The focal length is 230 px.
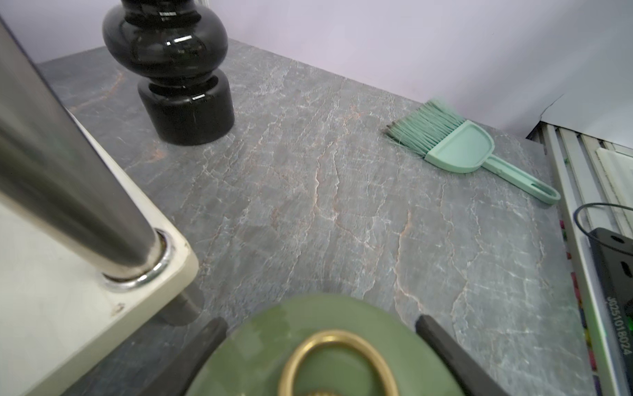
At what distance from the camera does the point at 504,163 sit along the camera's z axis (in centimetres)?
28.2

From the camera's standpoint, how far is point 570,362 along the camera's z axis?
6.28 inches

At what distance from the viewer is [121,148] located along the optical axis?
24.9cm

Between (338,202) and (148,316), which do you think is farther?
(338,202)

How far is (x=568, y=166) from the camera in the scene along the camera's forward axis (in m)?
0.314

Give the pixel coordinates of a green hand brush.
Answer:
(458, 149)

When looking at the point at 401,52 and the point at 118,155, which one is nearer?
the point at 118,155

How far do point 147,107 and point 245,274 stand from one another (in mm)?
199

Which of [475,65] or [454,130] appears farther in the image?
[475,65]

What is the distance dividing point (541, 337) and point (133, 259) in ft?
0.849

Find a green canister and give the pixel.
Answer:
(321, 357)

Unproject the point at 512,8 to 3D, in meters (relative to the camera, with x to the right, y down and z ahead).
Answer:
(0.266, -0.242, 0.318)

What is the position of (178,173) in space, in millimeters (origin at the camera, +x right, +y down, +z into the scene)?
(-140, -24, 234)

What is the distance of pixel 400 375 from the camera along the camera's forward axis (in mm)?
60

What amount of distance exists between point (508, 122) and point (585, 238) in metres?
0.235

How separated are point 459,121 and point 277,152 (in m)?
0.262

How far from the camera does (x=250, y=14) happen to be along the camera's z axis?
1.513 ft

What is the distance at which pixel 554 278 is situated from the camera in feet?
0.655

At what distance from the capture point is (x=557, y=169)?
0.305 meters
